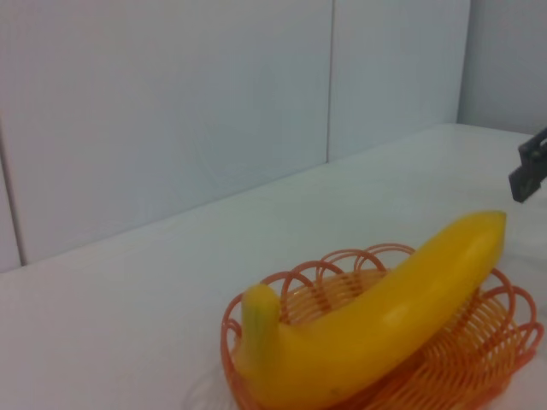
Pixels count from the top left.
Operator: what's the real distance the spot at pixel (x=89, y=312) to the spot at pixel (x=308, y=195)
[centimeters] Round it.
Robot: 28 cm.
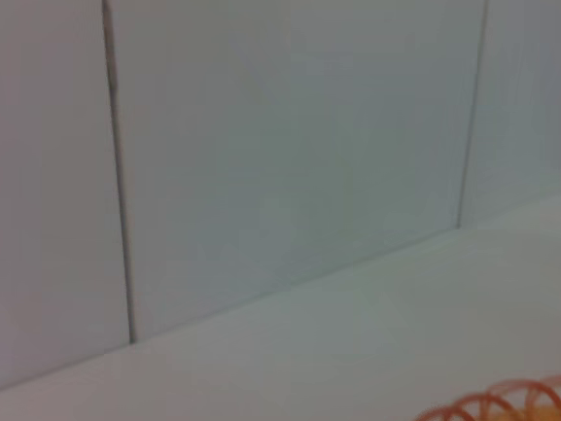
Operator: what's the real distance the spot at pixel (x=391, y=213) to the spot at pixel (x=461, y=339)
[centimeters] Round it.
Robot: 16 cm.
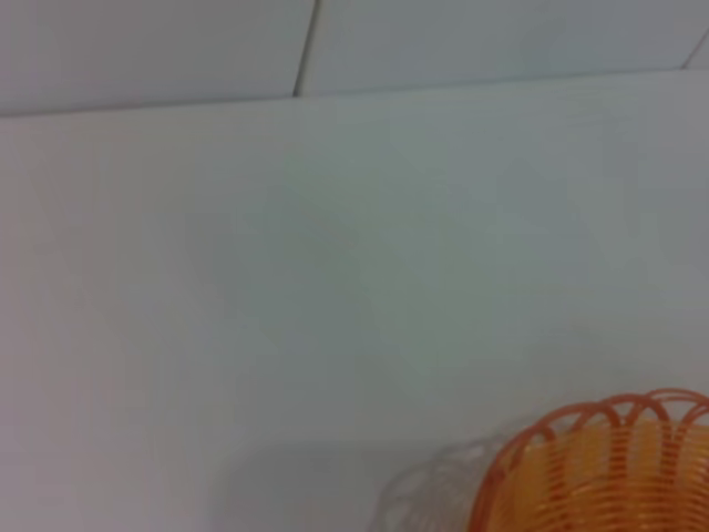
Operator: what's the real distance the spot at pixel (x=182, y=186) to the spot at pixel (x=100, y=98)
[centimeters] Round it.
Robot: 7 cm.
